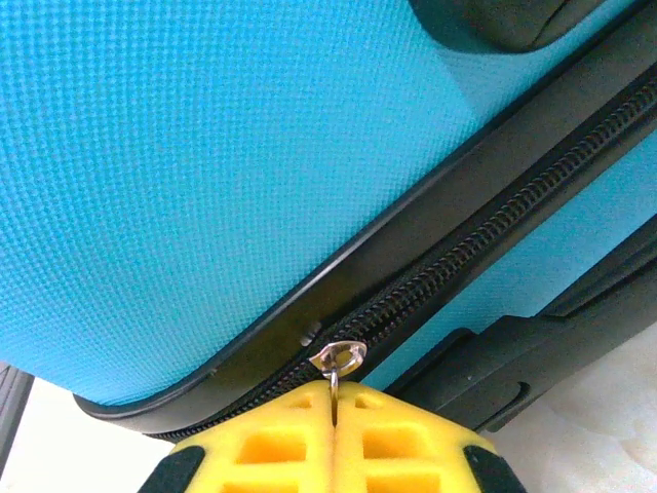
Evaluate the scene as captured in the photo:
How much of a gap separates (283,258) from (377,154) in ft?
0.082

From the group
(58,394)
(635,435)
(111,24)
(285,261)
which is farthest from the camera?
(58,394)

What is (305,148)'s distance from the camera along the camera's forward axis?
0.065m

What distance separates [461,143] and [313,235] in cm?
3.2

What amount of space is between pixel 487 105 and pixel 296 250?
43 millimetres

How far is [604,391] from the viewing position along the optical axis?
0.145 meters

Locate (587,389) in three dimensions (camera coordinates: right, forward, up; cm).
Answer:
(9.6, 14.8, -5.2)

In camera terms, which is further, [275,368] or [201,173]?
[275,368]

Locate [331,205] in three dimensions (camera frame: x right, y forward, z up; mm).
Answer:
(0, 72, 8)

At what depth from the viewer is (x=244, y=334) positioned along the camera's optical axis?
0.081 metres

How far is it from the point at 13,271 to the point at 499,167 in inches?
3.33

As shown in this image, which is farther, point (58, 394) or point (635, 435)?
point (58, 394)

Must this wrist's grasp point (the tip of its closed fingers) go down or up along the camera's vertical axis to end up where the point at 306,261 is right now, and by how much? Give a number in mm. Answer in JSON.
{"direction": "up", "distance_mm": 33}

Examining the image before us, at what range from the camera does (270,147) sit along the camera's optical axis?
0.063 m

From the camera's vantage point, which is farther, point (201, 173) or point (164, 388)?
point (164, 388)

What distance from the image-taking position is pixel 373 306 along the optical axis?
3.24 inches

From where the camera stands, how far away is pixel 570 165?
0.262 ft

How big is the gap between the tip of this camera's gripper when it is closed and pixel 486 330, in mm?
44

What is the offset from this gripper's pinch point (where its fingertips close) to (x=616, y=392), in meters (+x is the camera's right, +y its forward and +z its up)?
(0.102, 0.049, -0.015)

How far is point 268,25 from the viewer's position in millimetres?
54

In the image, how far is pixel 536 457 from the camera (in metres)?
0.144

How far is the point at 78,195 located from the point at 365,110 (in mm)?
45

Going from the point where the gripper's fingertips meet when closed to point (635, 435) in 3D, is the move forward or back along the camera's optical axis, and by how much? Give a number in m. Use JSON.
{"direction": "forward", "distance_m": 0.039}

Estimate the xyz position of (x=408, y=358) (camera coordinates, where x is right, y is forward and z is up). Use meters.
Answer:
(0.020, 0.104, -0.028)

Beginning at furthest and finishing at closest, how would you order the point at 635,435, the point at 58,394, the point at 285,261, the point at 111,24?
1. the point at 58,394
2. the point at 635,435
3. the point at 285,261
4. the point at 111,24

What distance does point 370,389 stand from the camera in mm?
84

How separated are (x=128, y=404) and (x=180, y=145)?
5.9 cm
